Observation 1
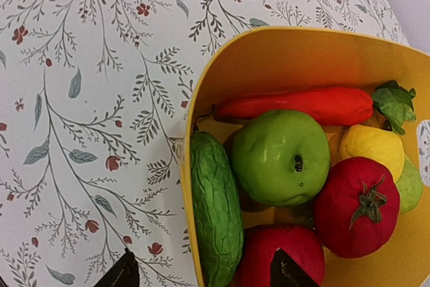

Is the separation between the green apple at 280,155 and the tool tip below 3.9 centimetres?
nope
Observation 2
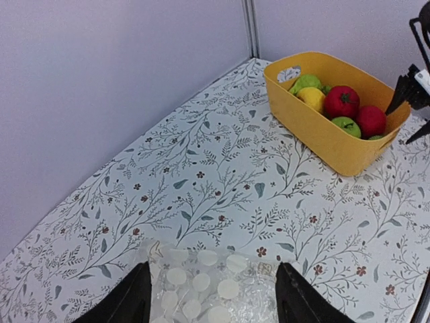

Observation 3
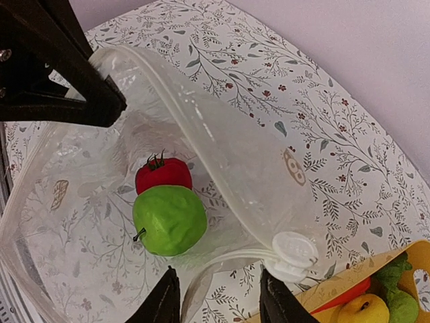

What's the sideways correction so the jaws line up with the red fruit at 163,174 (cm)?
left 6.4
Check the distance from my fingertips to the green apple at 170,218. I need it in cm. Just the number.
13.4
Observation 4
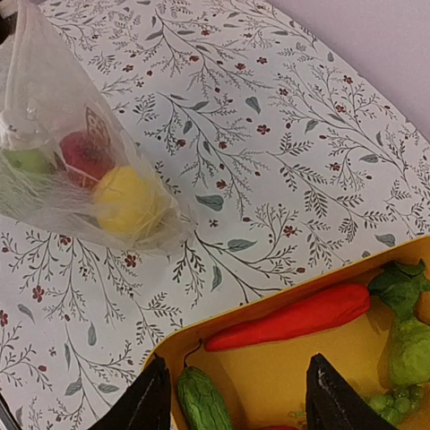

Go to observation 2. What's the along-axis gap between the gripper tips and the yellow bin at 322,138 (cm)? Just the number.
29.6
